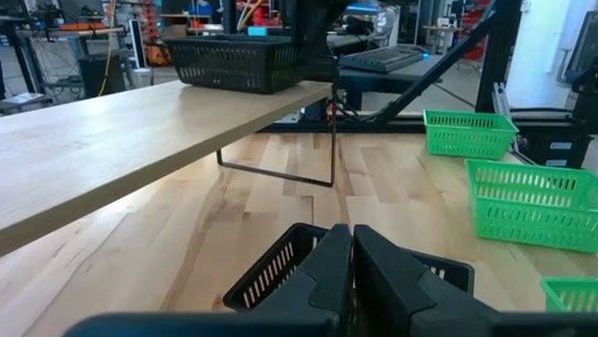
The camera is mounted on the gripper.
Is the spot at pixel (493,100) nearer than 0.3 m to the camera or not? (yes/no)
No
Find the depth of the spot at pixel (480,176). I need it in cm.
46 cm
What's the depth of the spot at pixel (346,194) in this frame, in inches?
17 in
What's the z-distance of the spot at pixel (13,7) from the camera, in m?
2.55 m
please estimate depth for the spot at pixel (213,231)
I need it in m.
0.36 m
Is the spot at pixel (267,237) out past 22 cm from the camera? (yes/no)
Yes
